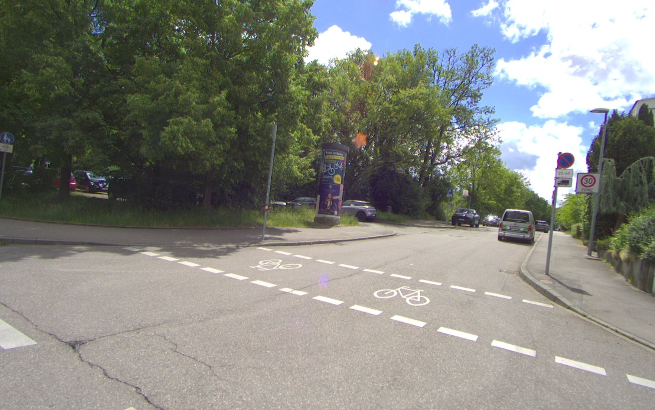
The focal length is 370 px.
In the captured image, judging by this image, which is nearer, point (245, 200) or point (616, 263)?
point (616, 263)

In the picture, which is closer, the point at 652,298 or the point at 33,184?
the point at 652,298

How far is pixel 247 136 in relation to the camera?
14272mm

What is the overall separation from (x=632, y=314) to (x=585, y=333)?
78.6 inches

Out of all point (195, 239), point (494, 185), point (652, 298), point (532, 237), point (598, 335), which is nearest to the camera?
point (598, 335)

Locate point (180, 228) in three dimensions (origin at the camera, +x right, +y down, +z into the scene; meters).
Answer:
(-5.25, 0.82, 13.01)

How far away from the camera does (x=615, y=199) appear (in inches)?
663

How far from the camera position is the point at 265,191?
1941 cm

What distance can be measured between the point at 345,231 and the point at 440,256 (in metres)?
6.30

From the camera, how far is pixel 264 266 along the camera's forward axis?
8529mm

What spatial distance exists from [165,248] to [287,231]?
6052 millimetres

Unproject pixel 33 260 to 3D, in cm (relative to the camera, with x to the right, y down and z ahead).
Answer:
(-566, 104, 700)

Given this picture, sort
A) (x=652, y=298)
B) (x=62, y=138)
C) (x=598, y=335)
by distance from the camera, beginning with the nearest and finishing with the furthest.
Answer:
1. (x=598, y=335)
2. (x=652, y=298)
3. (x=62, y=138)

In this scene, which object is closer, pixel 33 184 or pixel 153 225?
pixel 153 225

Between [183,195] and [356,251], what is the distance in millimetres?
9362

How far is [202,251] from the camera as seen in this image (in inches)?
377

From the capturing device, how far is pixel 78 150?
1243 cm

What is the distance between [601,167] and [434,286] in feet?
58.0

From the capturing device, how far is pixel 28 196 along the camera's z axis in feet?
65.9

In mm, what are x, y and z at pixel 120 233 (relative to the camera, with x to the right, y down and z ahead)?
(-6446, 853, 11365)

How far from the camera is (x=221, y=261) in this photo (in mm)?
8647

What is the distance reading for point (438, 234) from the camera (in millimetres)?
22803

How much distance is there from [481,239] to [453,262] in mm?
10756
